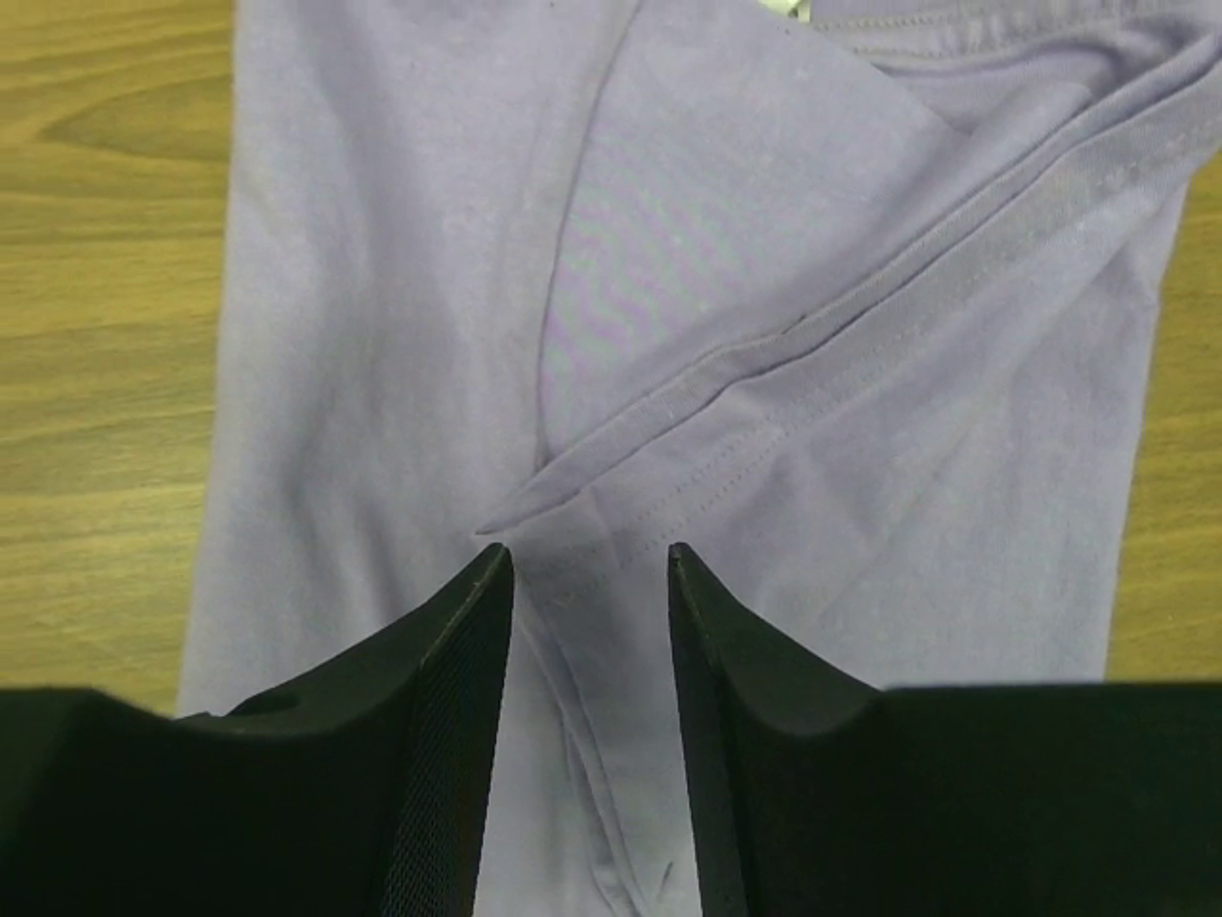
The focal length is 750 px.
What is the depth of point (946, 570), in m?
0.185
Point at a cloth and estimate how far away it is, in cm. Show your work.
Location: (608, 281)
Endpoints: (212, 458), (1133, 458)
Size in pixels = 1133 − 212 = 921 px
True size ≈ 21.4 cm
Depth = focal length × true size / size in pixels = 750 × 21.4 / 921 = 17.4 cm
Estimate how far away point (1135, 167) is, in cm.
16.3
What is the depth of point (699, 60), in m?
0.168
